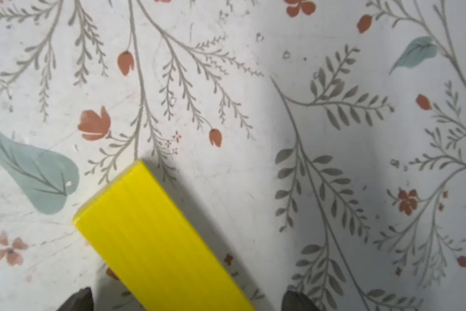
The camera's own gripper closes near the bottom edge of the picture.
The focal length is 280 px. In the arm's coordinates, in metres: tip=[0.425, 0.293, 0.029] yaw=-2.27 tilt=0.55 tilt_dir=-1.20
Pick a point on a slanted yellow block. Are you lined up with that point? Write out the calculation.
Slanted yellow block: at (176, 275)
Where the gripper would land: (190, 303)
Error right in the image ≈ -0.006 m
Error up in the image ≈ 0.010 m
Image right, in the arm's axes = (cos(yaw), sin(yaw)) = (cos(-2.27), sin(-2.27)) = (-0.644, -0.765)
Image up, in the arm's axes = (-sin(yaw), cos(yaw)) = (0.765, -0.644)
Move = error right * image right + error up * image up = -0.006 * (-0.644, -0.765) + 0.010 * (0.765, -0.644) = (0.012, -0.002) m
Target = tip + move = (0.425, 0.293) + (0.012, -0.002) = (0.437, 0.291) m
Length of the move = sqrt(0.012^2 + (-0.002)^2) = 0.012 m
Lined up (within 0.02 m)? 0.012 < 0.02, so yes
